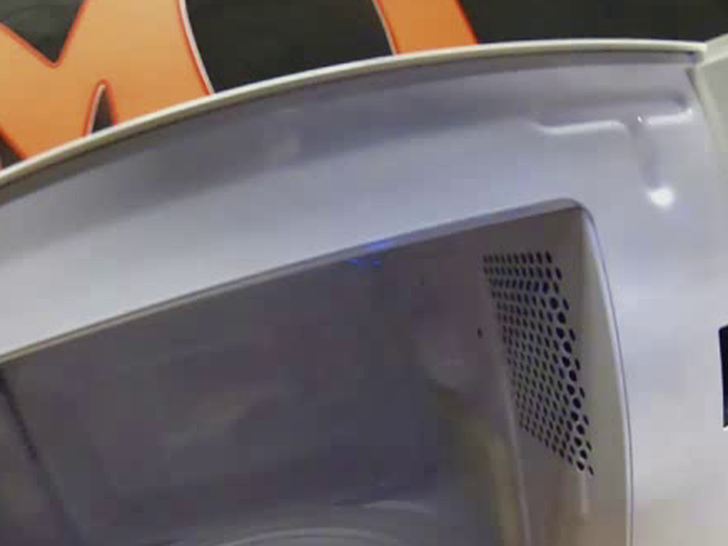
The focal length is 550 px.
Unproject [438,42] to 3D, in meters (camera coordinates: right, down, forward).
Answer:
(0.086, -0.292, 0.535)

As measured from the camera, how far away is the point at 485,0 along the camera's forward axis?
54.9 cm

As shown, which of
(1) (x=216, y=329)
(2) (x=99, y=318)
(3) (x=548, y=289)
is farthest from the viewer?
(1) (x=216, y=329)

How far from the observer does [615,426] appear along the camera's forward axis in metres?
0.09

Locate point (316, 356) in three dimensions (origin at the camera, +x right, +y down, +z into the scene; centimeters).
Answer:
(-2.8, 5.6, 30.8)

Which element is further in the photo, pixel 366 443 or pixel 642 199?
pixel 366 443

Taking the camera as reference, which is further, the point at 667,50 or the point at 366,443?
the point at 366,443

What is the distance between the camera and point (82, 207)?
6.9 cm

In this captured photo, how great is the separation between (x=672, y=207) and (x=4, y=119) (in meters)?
0.59

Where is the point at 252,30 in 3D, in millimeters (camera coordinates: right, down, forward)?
(-106, -296, 501)

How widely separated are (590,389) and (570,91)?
0.215 ft

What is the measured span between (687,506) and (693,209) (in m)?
0.07

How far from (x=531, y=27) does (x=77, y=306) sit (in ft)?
2.12

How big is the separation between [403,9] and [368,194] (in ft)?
1.85

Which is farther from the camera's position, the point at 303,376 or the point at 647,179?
the point at 303,376

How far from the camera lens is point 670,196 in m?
0.09

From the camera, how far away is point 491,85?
0.08m

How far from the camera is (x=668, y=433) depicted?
8.8 cm

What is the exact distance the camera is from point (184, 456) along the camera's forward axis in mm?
300

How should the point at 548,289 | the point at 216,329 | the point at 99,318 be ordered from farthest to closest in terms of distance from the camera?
the point at 216,329, the point at 548,289, the point at 99,318

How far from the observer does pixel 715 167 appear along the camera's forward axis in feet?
0.28

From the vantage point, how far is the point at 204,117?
0.07 meters

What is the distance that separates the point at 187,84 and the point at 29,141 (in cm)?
17.6
